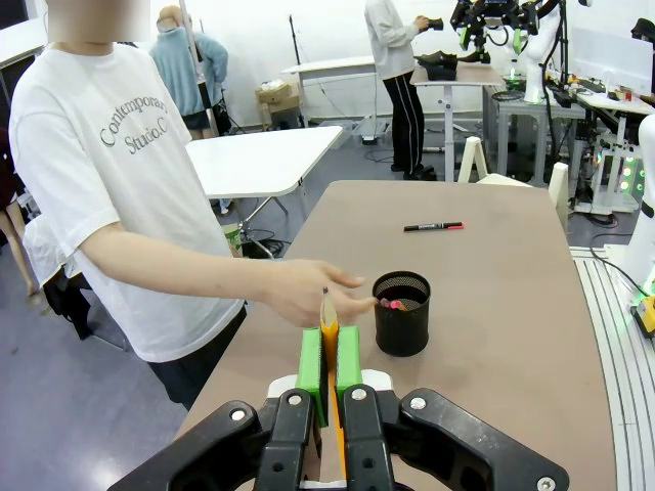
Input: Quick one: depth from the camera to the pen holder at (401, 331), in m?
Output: 0.505 m, roughly.
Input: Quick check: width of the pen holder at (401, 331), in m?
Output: Looks like 0.074 m.
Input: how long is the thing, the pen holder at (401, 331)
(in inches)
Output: It's 5.0 in long.
